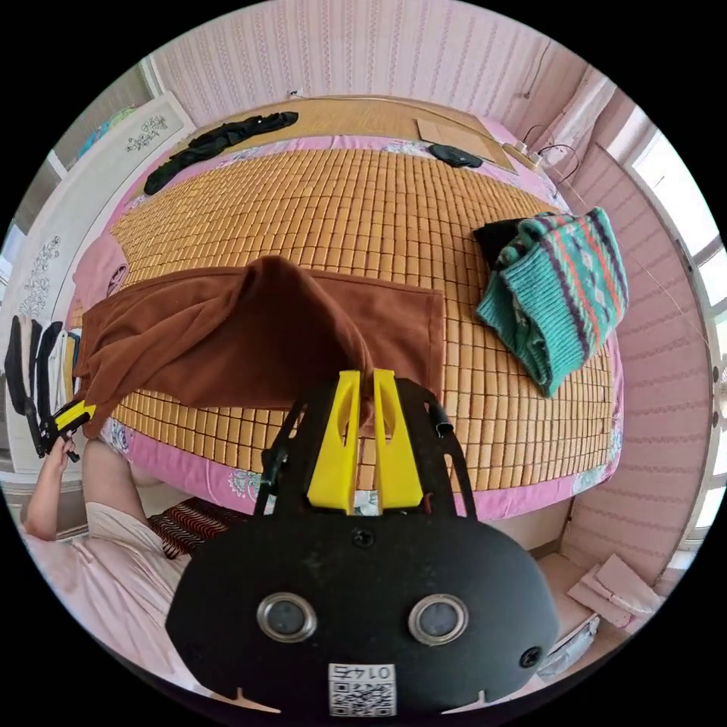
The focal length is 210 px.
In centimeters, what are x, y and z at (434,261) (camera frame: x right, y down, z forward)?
(11.5, -18.1, 31.6)

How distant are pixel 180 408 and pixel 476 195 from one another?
74.5 cm

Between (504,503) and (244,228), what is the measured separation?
681 millimetres

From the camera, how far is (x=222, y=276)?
302mm

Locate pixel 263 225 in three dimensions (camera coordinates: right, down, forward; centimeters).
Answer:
(-19.6, -27.9, 32.5)

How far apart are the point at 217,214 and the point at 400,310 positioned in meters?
0.47

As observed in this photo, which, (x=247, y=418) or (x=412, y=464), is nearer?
(x=412, y=464)

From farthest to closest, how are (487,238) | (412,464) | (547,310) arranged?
(487,238) → (547,310) → (412,464)

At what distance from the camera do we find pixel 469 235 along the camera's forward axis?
1.082 ft

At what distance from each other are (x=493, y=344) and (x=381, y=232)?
26.6cm

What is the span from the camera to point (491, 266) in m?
0.31

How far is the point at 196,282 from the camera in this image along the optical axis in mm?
297

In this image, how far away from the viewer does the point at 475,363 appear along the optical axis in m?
0.29

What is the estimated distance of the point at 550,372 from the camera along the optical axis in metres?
0.25

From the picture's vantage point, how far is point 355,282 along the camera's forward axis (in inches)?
11.86

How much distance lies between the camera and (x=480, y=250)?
325 millimetres

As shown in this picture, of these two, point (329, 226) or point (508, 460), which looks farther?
point (329, 226)

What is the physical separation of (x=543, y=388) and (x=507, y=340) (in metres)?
0.10

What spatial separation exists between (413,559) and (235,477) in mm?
318

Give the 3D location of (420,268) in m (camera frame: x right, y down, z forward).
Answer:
(0.089, -0.165, 0.314)

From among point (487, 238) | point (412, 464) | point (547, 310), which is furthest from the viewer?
point (487, 238)

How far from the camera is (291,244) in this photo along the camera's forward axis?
0.32 metres

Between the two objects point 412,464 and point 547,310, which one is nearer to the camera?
point 412,464
